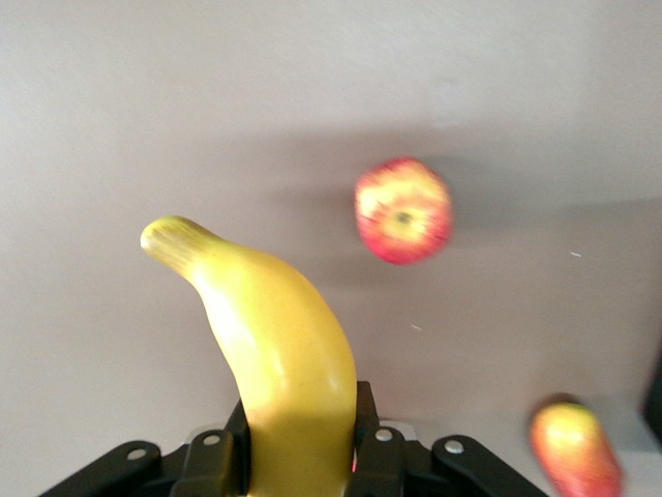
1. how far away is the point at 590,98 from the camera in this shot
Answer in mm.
Roughly 279 mm.
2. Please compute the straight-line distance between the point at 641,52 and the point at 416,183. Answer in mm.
About 175 mm, straight-line.
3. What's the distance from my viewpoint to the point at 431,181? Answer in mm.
It's 265 mm away.
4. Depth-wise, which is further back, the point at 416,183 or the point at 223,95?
The point at 223,95, by depth.
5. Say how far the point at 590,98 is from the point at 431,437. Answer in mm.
The distance is about 337 mm.
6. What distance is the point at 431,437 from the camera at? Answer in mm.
Around 413 mm.
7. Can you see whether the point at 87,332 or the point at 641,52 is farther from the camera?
The point at 87,332 sits farther back.
